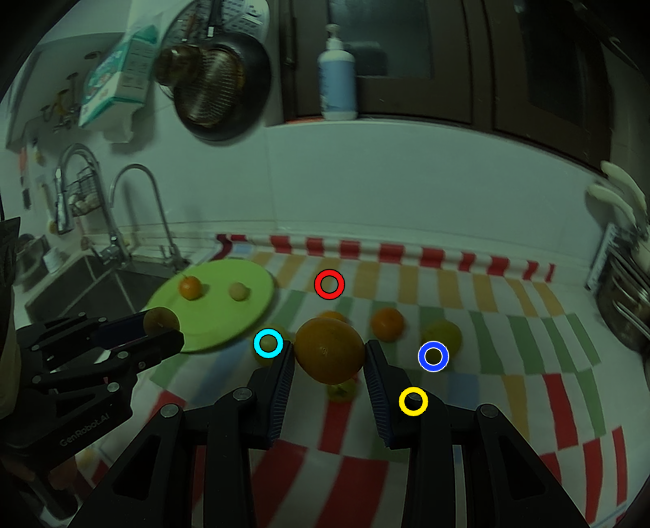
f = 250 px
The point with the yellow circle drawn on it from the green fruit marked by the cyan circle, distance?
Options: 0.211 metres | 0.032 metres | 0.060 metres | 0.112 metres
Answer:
0.211 metres
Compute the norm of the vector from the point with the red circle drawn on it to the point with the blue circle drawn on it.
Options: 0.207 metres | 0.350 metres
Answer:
0.207 metres
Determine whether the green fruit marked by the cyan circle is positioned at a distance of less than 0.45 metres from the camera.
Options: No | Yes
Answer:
Yes
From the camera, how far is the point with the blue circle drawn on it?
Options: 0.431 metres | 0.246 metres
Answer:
0.246 metres
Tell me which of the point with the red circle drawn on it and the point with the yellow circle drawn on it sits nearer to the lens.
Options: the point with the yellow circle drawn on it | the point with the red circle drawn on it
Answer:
the point with the yellow circle drawn on it
